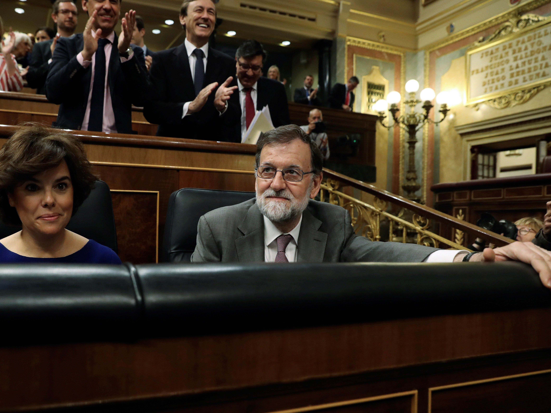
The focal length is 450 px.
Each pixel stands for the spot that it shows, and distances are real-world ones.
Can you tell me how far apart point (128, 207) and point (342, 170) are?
17.0ft

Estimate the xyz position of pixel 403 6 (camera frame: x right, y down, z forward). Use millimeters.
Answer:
(2400, -3751, 8573)

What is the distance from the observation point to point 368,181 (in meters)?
7.15

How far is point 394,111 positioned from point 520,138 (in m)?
2.09

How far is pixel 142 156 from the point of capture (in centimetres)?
194

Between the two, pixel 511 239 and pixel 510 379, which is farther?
pixel 511 239

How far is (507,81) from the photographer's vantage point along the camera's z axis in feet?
23.0

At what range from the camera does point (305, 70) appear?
9.37m

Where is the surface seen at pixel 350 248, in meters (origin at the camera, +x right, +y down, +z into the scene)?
(0.23, 0.13, 1.41)

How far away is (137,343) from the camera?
43cm

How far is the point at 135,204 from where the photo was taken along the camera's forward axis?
1862 millimetres

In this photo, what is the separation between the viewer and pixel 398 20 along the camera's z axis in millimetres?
8484

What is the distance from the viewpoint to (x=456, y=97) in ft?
25.7

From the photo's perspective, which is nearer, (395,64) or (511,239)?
(511,239)

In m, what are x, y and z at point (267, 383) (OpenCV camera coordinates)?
(-0.01, 0.19, 0.48)

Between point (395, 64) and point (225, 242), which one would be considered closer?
point (225, 242)

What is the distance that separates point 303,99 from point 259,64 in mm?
4559

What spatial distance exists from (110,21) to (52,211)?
127cm

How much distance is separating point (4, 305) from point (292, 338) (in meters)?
0.28

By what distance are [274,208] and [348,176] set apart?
18.3 ft

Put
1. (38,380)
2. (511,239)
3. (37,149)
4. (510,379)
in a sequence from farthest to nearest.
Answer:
(511,239) > (37,149) > (510,379) > (38,380)

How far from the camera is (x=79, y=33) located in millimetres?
2309

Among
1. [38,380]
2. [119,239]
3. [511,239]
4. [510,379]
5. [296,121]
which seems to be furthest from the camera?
[296,121]
